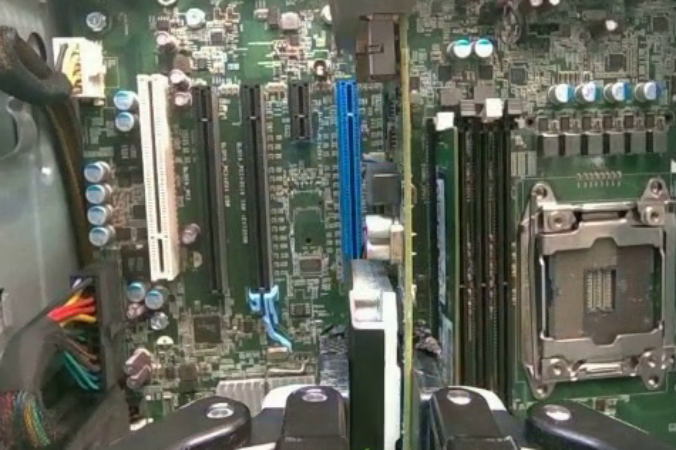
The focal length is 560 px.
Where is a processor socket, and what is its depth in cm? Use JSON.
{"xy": [601, 286], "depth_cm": 26.2}
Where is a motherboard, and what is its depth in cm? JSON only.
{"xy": [293, 245], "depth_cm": 25.2}
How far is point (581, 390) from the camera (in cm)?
26.8
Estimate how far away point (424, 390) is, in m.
0.121
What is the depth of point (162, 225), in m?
0.235
